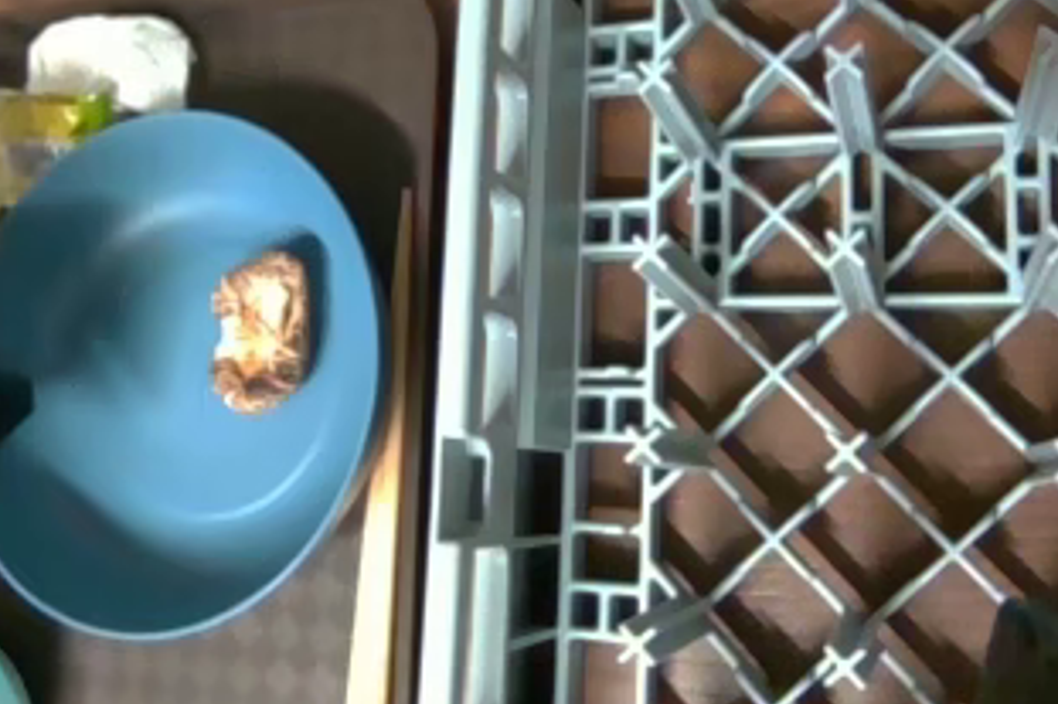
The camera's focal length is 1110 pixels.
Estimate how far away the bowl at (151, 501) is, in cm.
43.2
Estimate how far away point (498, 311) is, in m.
0.337
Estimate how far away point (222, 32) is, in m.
0.493
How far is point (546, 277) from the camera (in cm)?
37.3
